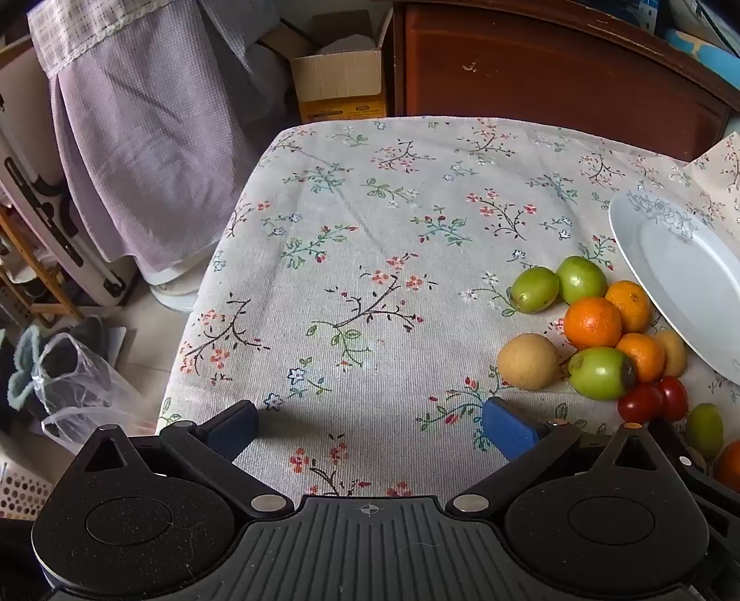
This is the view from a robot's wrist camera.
Which is closer: pixel 601,331, pixel 225,502?
pixel 225,502
Which is farther away in this picture, pixel 299,35 or pixel 575,311?
pixel 299,35
Is the camera more than 9 cm away from pixel 454,252? Answer yes or no.
yes
Which is at a greater distance from the camera, pixel 506,235 or pixel 370,481?
pixel 506,235
How distant is pixel 575,311 from pixel 370,481?
13.0 cm
Now find how far pixel 506,235 is from pixel 225,502.
22.7 cm
